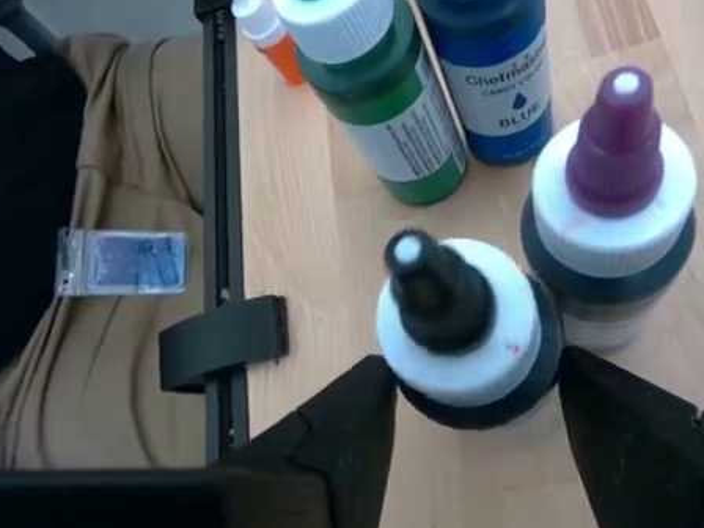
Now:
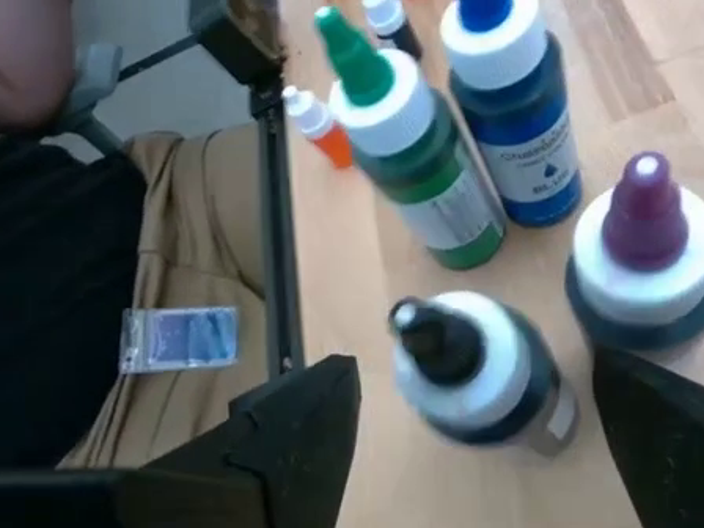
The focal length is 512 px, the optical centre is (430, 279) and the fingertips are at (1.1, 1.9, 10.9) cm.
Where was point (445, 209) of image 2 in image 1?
[401, 136]
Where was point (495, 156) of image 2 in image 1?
[460, 78]
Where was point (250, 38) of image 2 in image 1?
out of view
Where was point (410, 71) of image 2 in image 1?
out of view
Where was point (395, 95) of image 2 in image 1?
out of view
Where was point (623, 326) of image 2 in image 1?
[579, 275]
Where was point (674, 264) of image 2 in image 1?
[643, 210]
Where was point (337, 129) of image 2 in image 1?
[289, 39]
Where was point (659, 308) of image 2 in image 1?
[620, 259]
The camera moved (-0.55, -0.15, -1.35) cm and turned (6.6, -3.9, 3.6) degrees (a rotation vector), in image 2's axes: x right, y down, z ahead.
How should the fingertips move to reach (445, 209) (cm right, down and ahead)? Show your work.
Same point in image 1: (401, 136)
Lens distortion: small
Corrected for the turn = (401, 136) rotated by (-6.6, 3.9, -3.6) degrees = (429, 199)
Parallax in x = 429 − 445 = -16 px
Pixels from centre = 429 − 430 = -1 px
Depth = (focal length × move right − pixels from centre × move ahead) / parallax = (512 × (-0.55) − (-1) × (-1.35)) / (-16) = (-281.6 − 1.35) / (-16) = -282.95 / (-16) = 17.7 cm
Right of the camera = (x − centre x) × depth / focal length = (445 − 430) × 17.7 / 512 = 0.5 cm
Down from the camera = (y − centre y) × depth / focal length = (209 − 279) × 17.7 / 512 = -2.4 cm
From the fingertips = (right, down, depth) − fingertips = (0.5, -2.4, 17.7) − (1.1, 1.9, 10.9) = (-0.6, -4.3, 6.8) cm
Would the fingertips close on that exact spot? no
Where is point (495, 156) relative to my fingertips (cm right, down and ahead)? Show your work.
Same point in image 1: (460, 78)
Lens distortion: small
Corrected for the turn = (460, 78) rotated by (-6.6, 3.9, -3.6) degrees = (483, 140)
Parallax in y = 140 − 156 = -16 px
Pixels from centre = 140 − 279 = -139 px
Depth = (focal length × move down − pixels from centre × move ahead) / parallax = (512 × (-0.15) − (-139) × (-1.35)) / (-16) = (-76.8 − 187.65) / (-16) = -264.45 / (-16) = 16.5 cm
Right of the camera = (x − centre x) × depth / focal length = (495 − 430) × 16.5 / 512 = 2.1 cm
Down from the camera = (y − centre y) × depth / focal length = (156 − 279) × 16.5 / 512 = -4.0 cm
From the fingertips = (right, down, depth) − fingertips = (2.1, -4.0, 16.5) − (1.1, 1.9, 10.9) = (1.0, -5.9, 5.6) cm
Would the fingertips close on that exact spot? no
